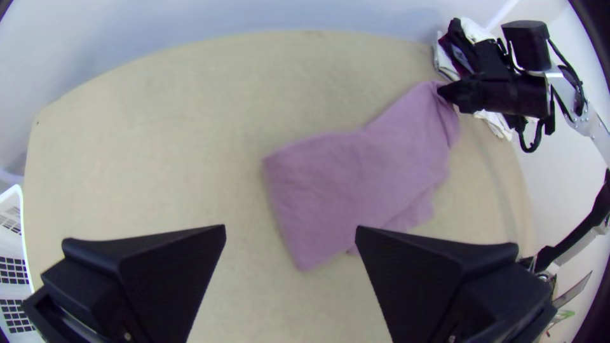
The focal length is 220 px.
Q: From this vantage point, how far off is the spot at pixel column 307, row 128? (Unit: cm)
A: around 27.5 cm
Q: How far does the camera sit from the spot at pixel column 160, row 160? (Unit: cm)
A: around 22.6 cm
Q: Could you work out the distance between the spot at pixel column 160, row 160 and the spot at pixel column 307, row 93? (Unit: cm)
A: around 21.3 cm
